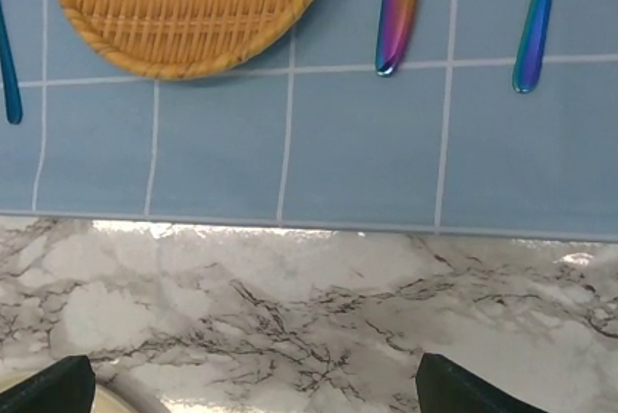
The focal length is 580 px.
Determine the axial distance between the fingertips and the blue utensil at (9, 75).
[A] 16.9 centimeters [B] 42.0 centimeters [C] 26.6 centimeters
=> C
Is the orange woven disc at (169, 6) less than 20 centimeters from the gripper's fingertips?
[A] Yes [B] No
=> B
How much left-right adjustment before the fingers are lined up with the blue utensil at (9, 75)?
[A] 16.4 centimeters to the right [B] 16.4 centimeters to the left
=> B
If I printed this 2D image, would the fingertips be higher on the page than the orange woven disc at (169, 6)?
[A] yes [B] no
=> B
